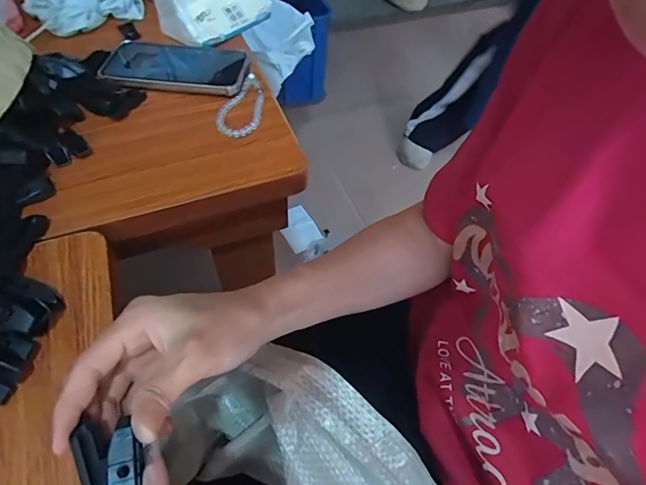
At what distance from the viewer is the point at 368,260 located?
0.34 meters

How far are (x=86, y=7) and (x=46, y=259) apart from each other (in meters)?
0.39

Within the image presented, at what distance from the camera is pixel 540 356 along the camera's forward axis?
0.23 meters

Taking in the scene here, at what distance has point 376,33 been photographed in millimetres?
1695

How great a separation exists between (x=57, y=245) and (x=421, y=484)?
0.34 m

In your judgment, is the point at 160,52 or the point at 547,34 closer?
the point at 547,34

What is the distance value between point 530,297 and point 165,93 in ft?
1.43

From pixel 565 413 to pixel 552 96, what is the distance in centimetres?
15.9

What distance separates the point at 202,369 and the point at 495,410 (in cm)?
21.9

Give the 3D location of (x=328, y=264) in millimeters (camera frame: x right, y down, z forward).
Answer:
(3, 17, 329)

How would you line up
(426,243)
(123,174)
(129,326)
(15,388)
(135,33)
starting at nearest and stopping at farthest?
(129,326)
(15,388)
(426,243)
(123,174)
(135,33)

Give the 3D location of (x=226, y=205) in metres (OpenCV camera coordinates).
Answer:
(-0.097, -0.038, 0.415)

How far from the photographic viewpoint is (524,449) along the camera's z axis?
0.973ft

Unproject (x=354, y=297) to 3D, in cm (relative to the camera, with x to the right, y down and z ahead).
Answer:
(2.5, 4.3, 33.7)

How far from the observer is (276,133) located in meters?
0.45

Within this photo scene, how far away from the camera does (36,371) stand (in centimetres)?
29.4

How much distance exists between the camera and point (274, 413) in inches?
12.18

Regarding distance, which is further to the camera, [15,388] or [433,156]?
[433,156]

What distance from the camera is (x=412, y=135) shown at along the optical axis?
4.003 ft

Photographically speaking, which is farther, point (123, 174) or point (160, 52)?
point (160, 52)

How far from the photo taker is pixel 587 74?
0.19m

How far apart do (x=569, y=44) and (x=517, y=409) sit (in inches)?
9.32

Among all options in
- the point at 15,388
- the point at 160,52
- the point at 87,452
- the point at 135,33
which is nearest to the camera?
the point at 87,452
